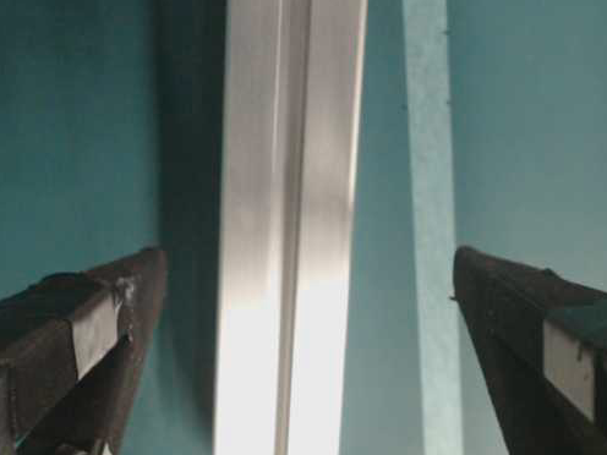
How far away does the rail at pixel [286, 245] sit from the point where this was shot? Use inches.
7.0

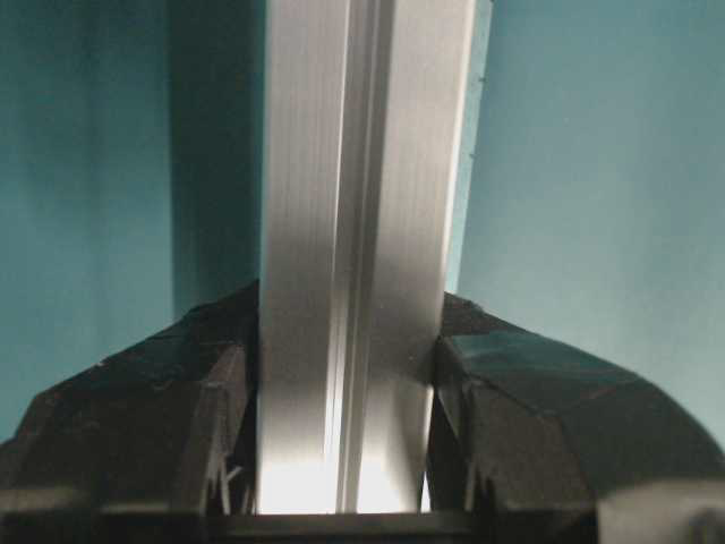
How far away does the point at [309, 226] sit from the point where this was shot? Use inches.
4.4

